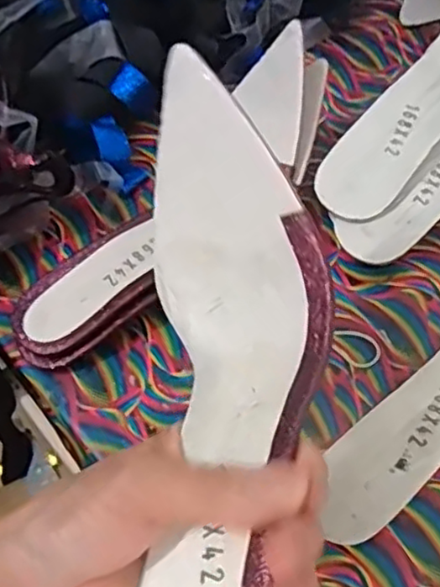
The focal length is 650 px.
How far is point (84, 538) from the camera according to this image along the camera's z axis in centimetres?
21.8

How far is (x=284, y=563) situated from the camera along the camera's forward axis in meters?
0.192

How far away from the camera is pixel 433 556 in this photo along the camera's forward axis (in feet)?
1.077

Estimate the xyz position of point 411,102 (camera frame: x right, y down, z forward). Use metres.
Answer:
(0.131, -0.128, 0.452)

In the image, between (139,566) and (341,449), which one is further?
(341,449)

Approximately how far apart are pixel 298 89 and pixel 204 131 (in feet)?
0.520

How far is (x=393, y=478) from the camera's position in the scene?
1.094ft

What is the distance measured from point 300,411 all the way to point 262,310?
0.050m

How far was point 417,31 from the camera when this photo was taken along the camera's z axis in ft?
1.858

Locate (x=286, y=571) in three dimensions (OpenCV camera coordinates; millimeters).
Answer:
(21, 86, 191)

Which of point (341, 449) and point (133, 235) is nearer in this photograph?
point (341, 449)

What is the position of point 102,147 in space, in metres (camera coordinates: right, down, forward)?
(-0.081, -0.100, 0.475)

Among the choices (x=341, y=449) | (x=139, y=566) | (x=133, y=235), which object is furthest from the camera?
(x=133, y=235)

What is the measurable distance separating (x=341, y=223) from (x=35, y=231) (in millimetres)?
207

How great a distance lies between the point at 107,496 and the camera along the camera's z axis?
21.7 cm

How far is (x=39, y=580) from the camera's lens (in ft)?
0.720

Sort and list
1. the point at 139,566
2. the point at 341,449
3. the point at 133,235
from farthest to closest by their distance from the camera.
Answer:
the point at 133,235, the point at 341,449, the point at 139,566

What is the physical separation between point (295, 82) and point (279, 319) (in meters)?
0.217

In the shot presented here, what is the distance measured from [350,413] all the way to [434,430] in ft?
0.174

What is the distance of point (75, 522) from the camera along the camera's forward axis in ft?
0.713

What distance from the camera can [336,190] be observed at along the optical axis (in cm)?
43.2

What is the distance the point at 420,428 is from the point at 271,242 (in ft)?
0.500
